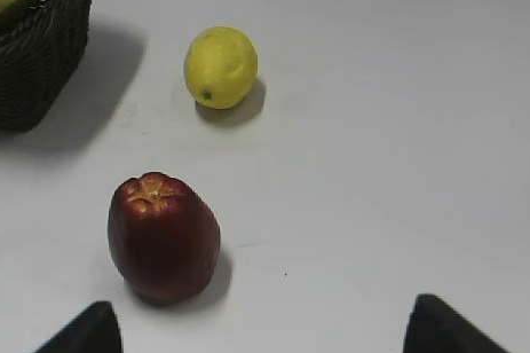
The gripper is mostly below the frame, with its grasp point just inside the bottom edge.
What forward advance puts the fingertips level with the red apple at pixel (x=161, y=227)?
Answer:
Around 206 millimeters to go.
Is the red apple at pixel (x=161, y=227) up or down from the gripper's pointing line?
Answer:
The gripper should go down.
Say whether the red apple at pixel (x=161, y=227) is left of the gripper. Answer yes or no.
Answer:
yes
